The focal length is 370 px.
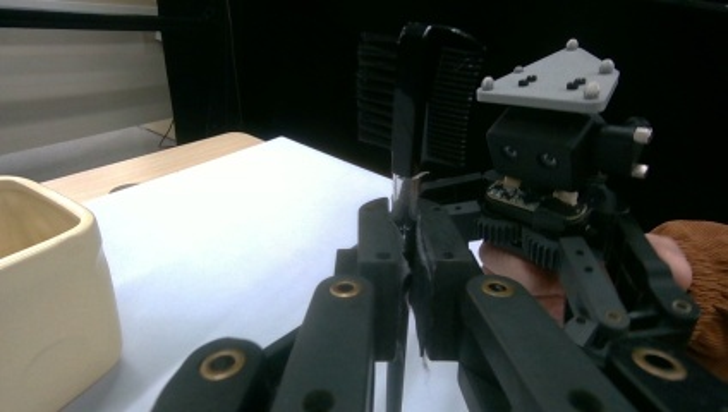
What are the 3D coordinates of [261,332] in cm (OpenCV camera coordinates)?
(-7.8, 9.6, 28.2)

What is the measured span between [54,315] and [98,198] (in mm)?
251

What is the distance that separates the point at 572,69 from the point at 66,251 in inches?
9.94

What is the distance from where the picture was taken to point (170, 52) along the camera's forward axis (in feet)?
3.924

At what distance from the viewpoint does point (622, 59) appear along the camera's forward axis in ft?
2.833

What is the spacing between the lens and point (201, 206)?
409 millimetres

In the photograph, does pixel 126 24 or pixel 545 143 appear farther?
pixel 126 24

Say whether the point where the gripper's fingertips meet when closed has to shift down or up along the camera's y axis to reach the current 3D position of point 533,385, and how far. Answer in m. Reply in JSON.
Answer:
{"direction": "down", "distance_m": 0.016}

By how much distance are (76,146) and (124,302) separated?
1.693m

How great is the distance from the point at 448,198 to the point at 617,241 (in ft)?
0.270

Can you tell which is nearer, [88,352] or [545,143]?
[545,143]

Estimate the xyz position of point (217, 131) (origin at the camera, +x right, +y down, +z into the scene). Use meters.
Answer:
(-0.580, -0.294, 1.462)

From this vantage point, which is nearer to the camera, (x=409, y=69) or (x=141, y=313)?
(x=409, y=69)

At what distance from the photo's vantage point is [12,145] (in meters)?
1.213

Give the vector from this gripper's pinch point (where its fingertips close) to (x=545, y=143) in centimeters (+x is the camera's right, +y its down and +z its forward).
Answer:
(6.9, -3.5, 4.8)

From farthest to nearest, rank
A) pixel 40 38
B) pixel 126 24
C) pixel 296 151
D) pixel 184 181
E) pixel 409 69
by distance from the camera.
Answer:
pixel 40 38 → pixel 126 24 → pixel 296 151 → pixel 184 181 → pixel 409 69

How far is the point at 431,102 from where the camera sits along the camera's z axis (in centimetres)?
8.9

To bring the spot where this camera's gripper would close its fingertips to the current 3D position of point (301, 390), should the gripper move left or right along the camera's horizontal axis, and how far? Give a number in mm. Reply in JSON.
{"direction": "left", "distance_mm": 18}

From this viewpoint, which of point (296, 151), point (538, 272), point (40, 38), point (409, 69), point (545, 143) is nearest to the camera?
point (409, 69)

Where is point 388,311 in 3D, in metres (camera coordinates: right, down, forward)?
(0.005, 0.023, 0.080)

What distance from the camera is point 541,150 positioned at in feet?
0.543

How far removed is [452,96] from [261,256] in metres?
0.303

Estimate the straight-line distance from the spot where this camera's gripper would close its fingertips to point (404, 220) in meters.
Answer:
0.019

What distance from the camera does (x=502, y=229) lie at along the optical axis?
0.615 feet

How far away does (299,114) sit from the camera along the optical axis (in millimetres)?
1329

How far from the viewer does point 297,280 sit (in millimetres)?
336

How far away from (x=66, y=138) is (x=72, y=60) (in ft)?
0.908
